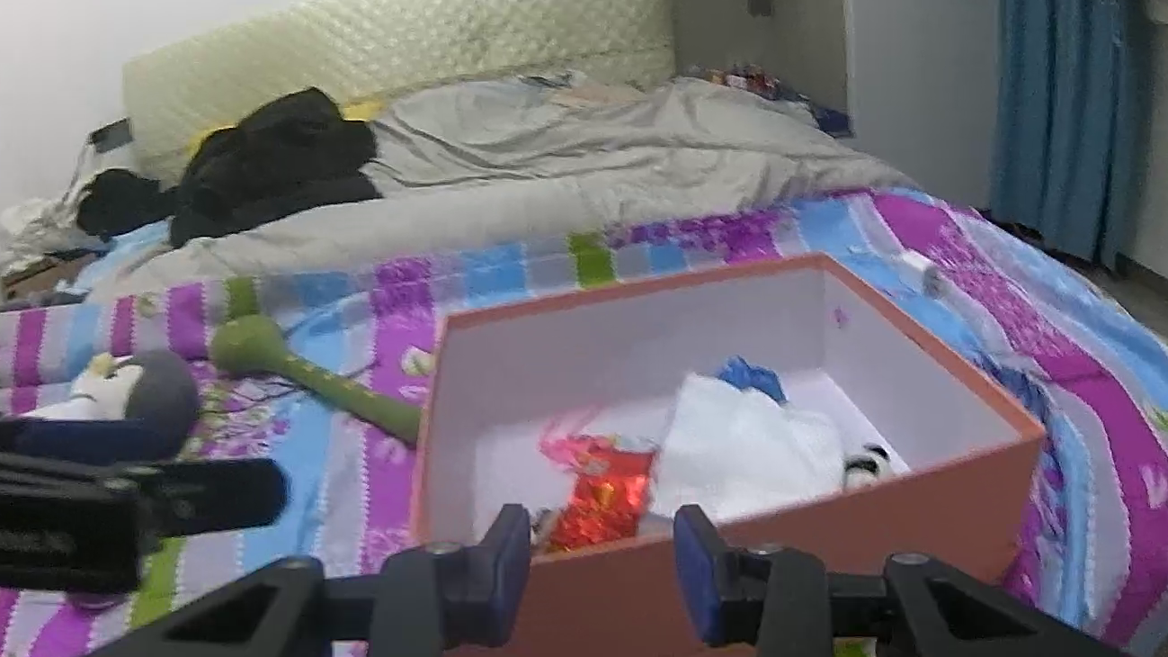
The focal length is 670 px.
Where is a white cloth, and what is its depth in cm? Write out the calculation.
Pixel: (735, 451)
Opposite edges: (662, 442), (842, 478)
Size in pixels = √((842 - 662)² + (478 - 442)²) = 184 px
Physical size ≈ 11.4 cm
Distance from the camera = focal length × physical size / size in pixels = 670 × 11.4 / 184 = 41.5 cm
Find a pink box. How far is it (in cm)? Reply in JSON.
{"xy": [601, 630], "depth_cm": 30.7}
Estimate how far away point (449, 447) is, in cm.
45.2
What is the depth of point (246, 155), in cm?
113.0
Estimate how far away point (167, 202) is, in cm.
169.4
